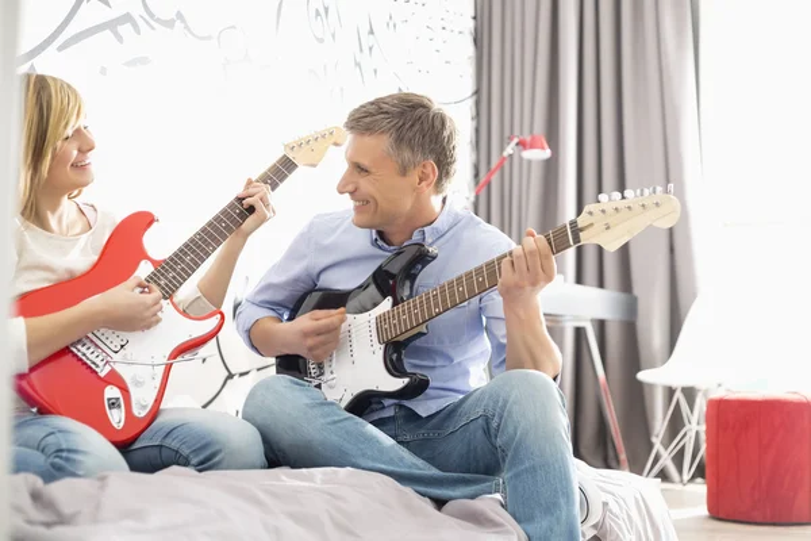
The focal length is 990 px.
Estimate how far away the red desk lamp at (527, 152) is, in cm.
308.8
